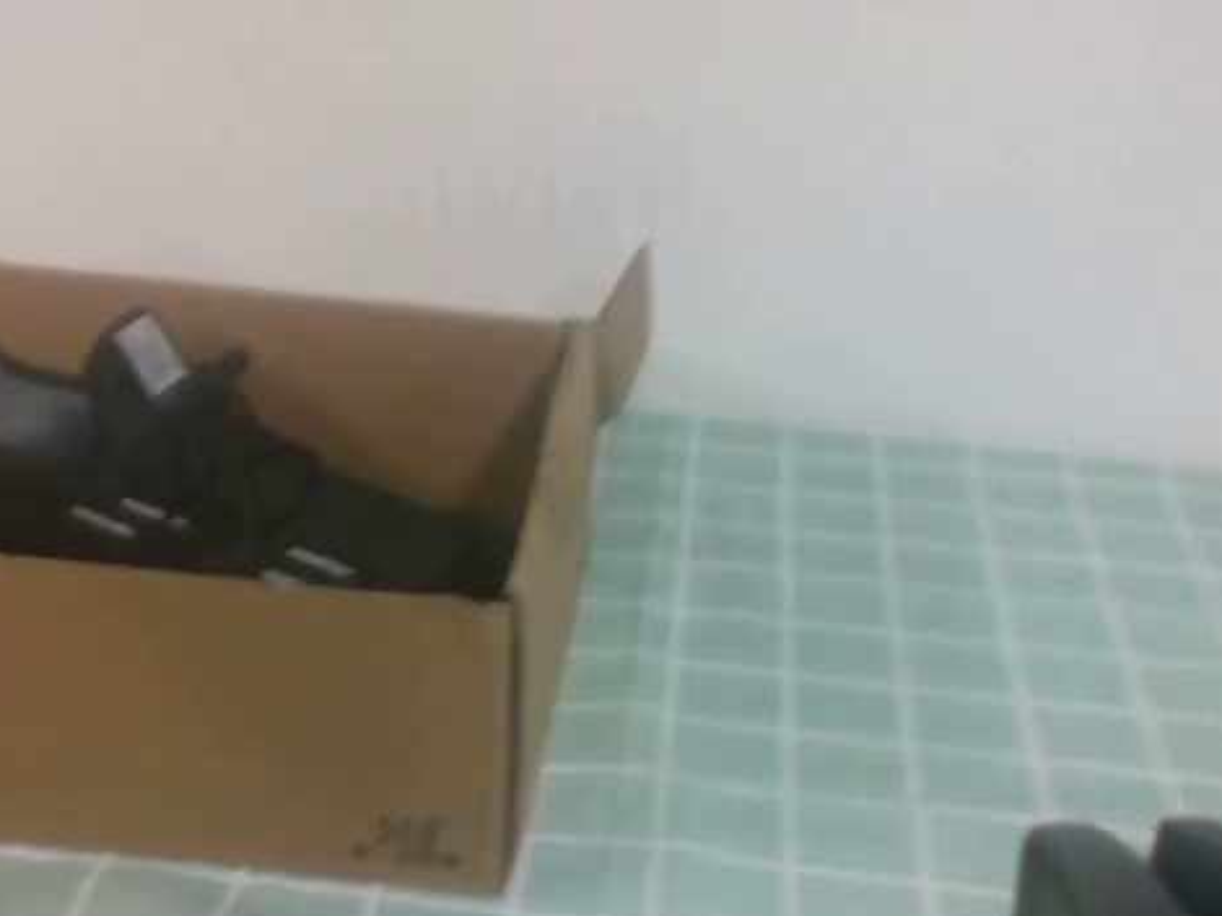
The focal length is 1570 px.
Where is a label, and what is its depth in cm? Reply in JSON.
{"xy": [143, 338], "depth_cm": 62.9}
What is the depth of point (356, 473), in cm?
67.7
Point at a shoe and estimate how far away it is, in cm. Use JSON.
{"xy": [136, 460], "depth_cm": 62.6}
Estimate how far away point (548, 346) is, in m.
0.627
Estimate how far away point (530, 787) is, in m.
0.549
